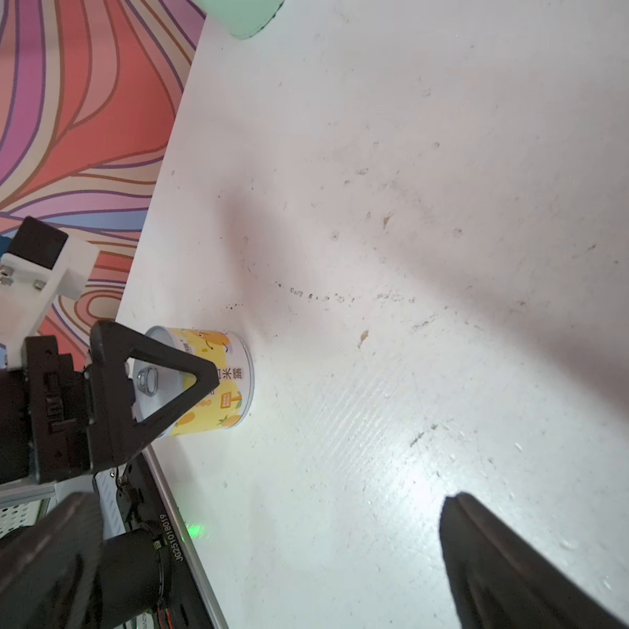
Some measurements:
Operator: Can you tell me the distance from the gripper's fingers to the can? Roughly is fine.
Robot: 18 centimetres
